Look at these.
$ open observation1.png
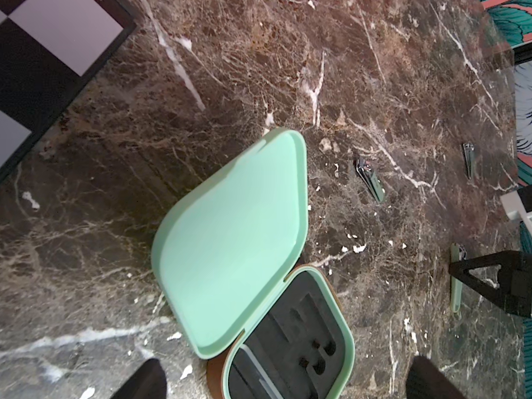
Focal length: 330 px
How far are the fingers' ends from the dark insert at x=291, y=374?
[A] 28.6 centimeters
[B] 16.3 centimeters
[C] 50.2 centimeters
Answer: B
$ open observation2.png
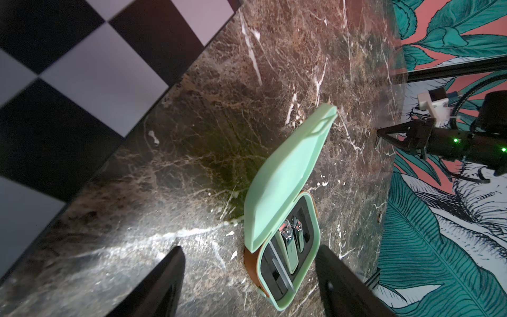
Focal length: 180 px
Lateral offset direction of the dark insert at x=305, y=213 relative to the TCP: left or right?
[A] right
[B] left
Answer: A
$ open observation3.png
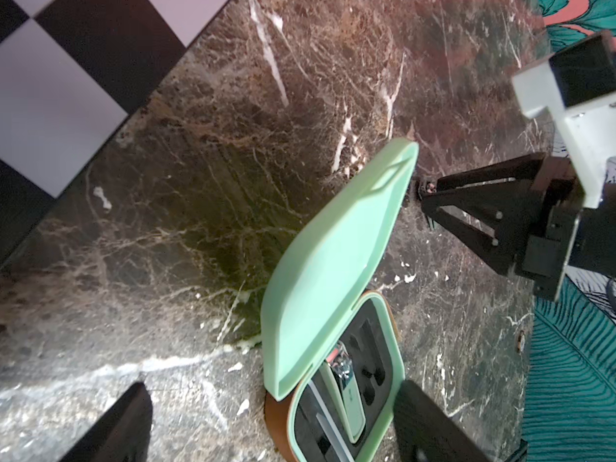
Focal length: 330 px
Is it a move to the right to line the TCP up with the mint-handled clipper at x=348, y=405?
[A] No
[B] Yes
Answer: B
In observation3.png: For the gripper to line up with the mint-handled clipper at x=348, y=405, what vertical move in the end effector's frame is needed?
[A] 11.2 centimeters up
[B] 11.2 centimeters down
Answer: B
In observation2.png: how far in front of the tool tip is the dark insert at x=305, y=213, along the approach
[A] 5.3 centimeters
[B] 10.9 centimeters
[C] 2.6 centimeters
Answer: B
